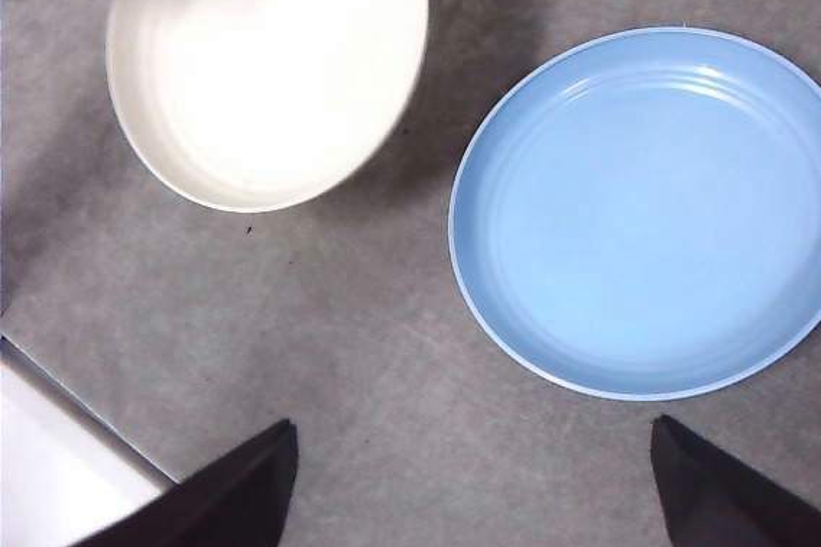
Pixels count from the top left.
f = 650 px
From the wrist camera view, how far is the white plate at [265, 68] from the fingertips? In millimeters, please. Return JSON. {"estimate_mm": 329}
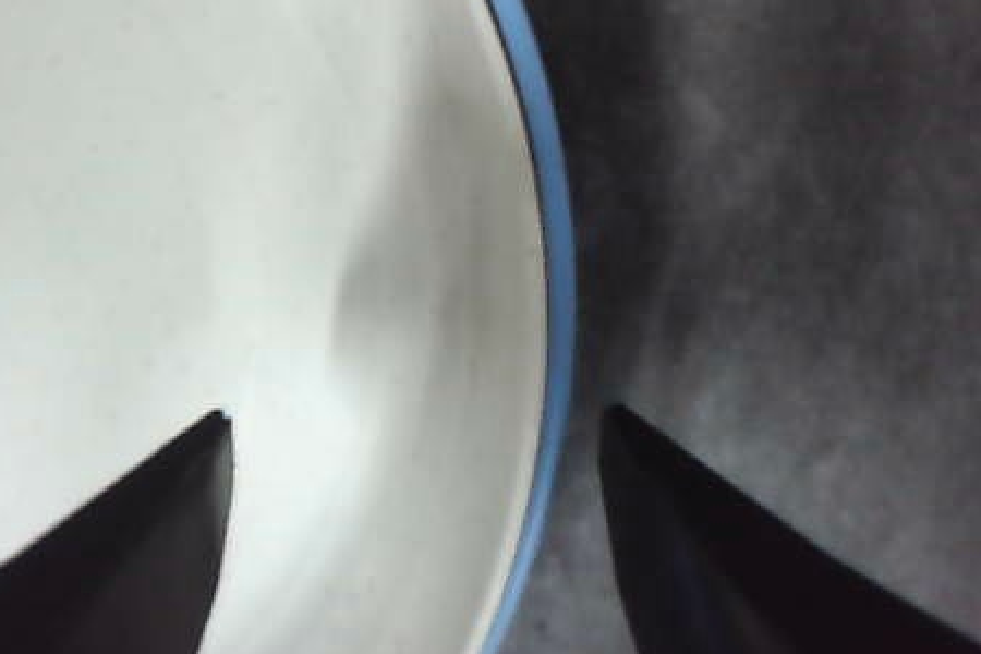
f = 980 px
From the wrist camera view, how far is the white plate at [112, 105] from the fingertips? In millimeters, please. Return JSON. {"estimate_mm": 76}
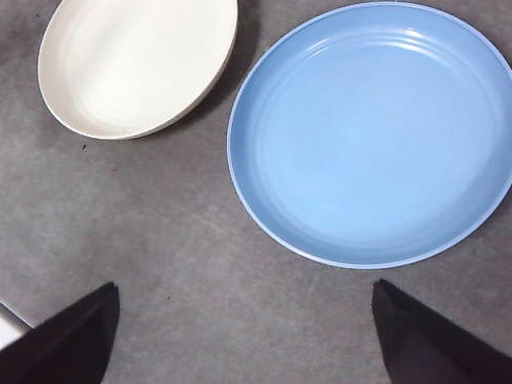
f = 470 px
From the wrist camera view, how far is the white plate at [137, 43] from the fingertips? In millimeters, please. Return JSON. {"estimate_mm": 372}
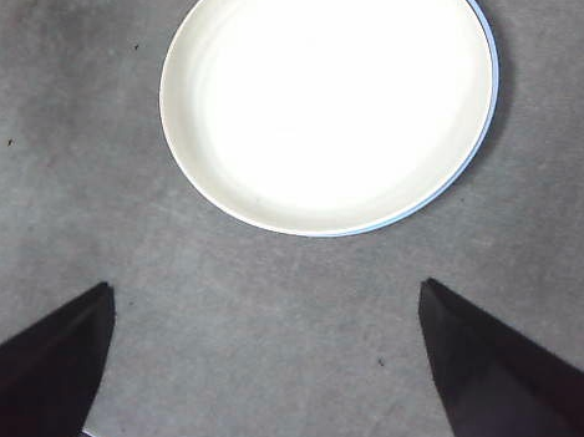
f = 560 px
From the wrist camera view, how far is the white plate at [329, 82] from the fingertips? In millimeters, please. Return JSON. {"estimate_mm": 269}
